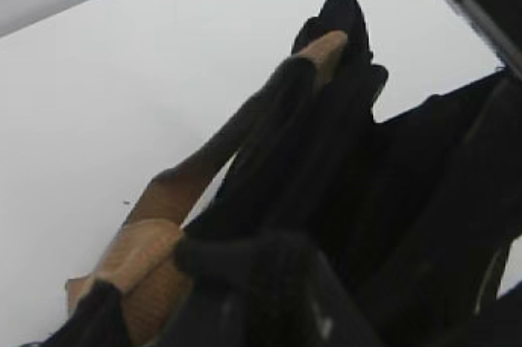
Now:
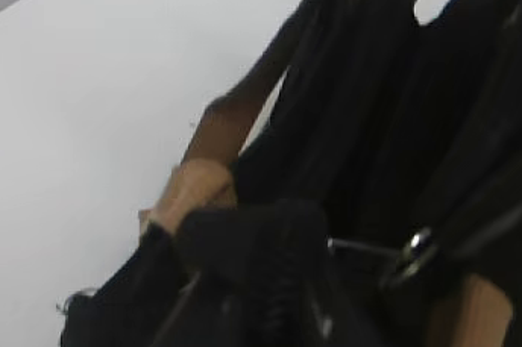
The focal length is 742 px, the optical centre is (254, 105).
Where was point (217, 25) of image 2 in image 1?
[169, 102]
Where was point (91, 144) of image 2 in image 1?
[24, 209]
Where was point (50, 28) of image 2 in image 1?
out of view
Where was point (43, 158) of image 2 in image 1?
out of view
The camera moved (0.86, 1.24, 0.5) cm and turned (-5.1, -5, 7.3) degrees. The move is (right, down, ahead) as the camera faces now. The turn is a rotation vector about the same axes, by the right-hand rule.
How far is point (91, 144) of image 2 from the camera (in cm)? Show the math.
In image 1: (24, 209)
Lens distortion: small
With the camera's turn undone = (24, 209) rotated by (5.1, 5, -7.3) degrees = (105, 164)
Parallax in y = 164 - 144 = 20 px
Pixels from centre = 164 - 105 = 59 px
Depth = (focal length * move down - pixels from centre * move ahead) / parallax = (742 * 1.24 - 59 * 0.5) / 20 = (920.08 - 29.5) / 20 = 890.58 / 20 = 44.5 cm
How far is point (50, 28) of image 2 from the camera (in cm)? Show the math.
In image 1: out of view, so can't triangulate
Depth by eye ≈ 51.3 cm
